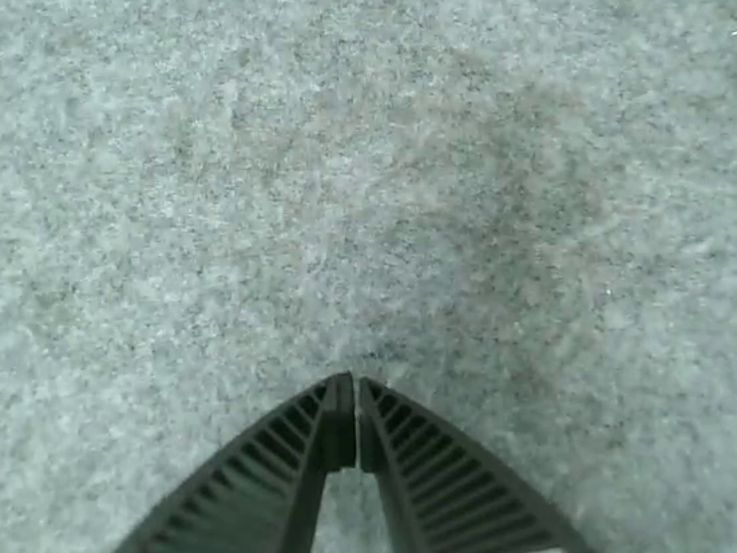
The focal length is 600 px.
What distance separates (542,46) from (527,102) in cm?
2.1

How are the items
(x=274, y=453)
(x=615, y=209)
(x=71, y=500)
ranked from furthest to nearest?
(x=615, y=209) > (x=71, y=500) > (x=274, y=453)

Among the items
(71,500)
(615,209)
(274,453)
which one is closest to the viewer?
(274,453)

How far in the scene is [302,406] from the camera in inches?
4.86

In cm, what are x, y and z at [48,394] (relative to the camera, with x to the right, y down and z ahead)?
(-8.1, 3.0, 15.6)

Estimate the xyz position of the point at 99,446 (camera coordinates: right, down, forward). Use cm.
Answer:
(-6.6, 4.2, 15.2)

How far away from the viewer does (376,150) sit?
0.176m

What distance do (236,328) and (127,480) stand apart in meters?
0.044

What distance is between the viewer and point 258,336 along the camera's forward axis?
16.0 cm

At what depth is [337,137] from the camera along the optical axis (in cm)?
17.7

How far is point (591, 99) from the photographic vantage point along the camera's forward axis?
18.1 centimetres

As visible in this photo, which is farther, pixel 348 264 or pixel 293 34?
pixel 293 34

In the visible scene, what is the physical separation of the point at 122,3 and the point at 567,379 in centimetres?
17.3

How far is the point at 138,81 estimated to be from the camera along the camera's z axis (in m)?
0.182

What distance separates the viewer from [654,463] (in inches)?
5.90

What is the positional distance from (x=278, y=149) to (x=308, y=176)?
12 mm

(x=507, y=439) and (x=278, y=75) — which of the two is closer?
(x=507, y=439)

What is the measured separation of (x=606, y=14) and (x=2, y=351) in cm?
20.0

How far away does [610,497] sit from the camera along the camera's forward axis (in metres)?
0.147

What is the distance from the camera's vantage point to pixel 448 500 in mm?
92

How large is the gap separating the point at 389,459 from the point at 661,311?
3.88 inches

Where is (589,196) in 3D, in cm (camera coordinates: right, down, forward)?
(6.3, -2.3, 17.1)
